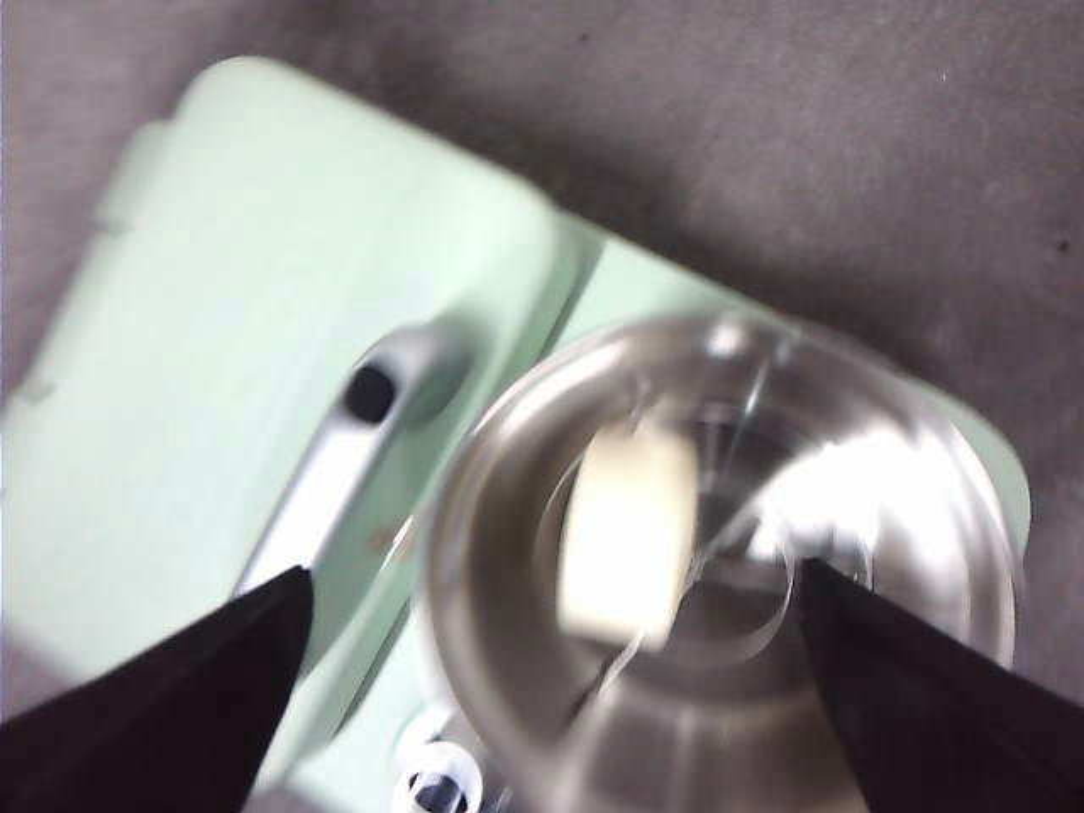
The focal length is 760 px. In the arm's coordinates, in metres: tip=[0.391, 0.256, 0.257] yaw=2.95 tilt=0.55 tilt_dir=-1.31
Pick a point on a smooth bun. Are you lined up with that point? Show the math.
Smooth bun: pixel (624, 529)
Spot straight below the gripper: (640, 549)
Gap right in the image ≈ -0.005 m
Gap up in the image ≈ 0.005 m
Image right, in the arm's axes = (cos(yaw), sin(yaw)) = (cos(2.95), sin(2.95)) = (-0.982, 0.190)
Image up, in the arm's axes = (-sin(yaw), cos(yaw)) = (-0.190, -0.982)
Move = gap right * image right + gap up * image up = -0.005 * (-0.982, 0.190) + 0.005 * (-0.190, -0.982) = (0.004, -0.006) m
Goal = tip + move = (0.391, 0.256) + (0.004, -0.006) = (0.395, 0.250) m
Distance to move = sqrt(0.004^2 + (-0.006)^2) = 0.007 m
Lined up (within 0.02 m)? 0.007 < 0.02, so yes
